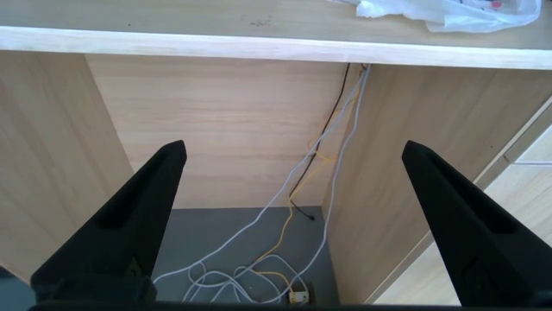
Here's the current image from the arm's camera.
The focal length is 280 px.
- Find the distance between point column 314, row 282 and the camera. (Unit: cm) Round it. Leave out the unit.
= 108
- Compute the depth of point column 167, row 244 in camera coordinates. (Unit: cm) Round it. Leave out the unit.
= 113
- Depth comparison between point column 354, row 28 and point column 185, row 205: which is farther?
= point column 185, row 205
- Point column 339, row 225 — depth (cm)? Round it. Leave out the unit.
= 104
